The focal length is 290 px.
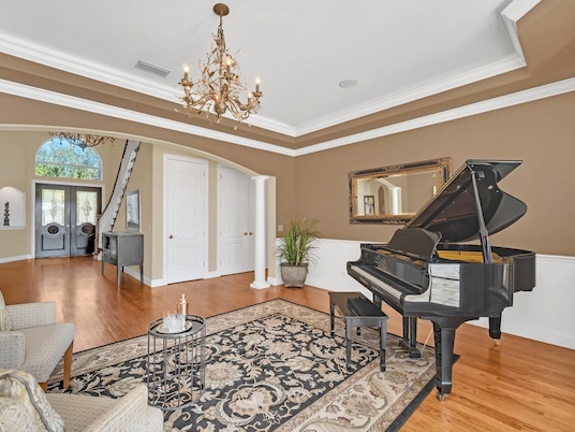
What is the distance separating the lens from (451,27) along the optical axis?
2.67 meters

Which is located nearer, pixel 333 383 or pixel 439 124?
pixel 333 383

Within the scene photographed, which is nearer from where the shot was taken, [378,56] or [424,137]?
[378,56]

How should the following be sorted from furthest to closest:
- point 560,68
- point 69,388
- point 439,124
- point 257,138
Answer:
point 257,138 → point 439,124 → point 560,68 → point 69,388

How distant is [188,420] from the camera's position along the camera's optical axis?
71.5 inches

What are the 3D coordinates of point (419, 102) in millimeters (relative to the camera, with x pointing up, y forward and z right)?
(1480, 3900, 1715)

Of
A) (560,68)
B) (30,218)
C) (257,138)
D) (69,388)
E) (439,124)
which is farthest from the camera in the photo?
(30,218)

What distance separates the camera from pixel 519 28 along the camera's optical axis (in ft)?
7.90

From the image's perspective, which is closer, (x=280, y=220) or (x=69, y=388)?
(x=69, y=388)

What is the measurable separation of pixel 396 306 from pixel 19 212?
35.2ft

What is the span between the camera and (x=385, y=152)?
4644 mm

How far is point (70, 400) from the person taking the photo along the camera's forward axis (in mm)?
1227

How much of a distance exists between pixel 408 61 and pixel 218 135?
2.82 meters

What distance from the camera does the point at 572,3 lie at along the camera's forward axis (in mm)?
2105

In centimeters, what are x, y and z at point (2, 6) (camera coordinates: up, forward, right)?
(166, 217, -227)

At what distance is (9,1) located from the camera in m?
2.13

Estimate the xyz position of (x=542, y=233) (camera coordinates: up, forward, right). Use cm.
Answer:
(-19, 335, 278)

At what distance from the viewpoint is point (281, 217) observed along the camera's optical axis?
5796 millimetres

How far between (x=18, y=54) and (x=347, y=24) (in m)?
3.10

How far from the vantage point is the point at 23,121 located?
2.89 meters

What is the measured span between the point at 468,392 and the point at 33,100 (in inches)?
192

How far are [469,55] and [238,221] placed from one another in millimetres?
5083

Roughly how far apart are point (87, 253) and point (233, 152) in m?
8.13
